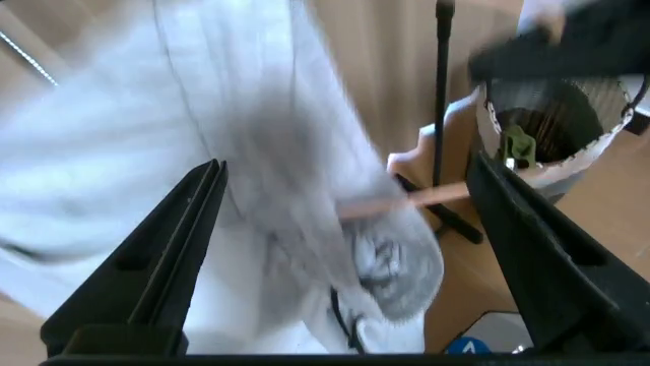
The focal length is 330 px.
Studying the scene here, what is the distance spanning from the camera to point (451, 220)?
1198 mm

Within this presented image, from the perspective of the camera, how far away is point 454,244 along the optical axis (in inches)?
45.87

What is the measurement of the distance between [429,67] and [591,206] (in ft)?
2.416

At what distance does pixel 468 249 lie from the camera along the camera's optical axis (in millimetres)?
1144

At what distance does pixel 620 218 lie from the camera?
3.537ft

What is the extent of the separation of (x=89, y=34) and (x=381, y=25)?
2.202ft

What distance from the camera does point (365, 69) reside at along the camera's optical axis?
0.943 meters

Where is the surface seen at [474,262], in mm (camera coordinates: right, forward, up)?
(520, 1119, -273)

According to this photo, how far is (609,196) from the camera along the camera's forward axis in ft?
3.683

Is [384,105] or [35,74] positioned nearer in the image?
[35,74]

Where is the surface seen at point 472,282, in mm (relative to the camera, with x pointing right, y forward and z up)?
(499, 1088, -330)

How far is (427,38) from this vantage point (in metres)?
1.040

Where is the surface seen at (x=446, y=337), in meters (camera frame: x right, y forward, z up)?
(0.386, 1.019, -0.480)

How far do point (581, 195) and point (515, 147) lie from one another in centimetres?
58.1

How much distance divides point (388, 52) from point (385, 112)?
8.54 inches

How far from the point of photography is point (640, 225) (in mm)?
1053

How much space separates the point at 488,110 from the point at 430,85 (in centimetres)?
37.7

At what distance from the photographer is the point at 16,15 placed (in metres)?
0.456

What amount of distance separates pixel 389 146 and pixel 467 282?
21.73 inches

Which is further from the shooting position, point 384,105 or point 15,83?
point 384,105
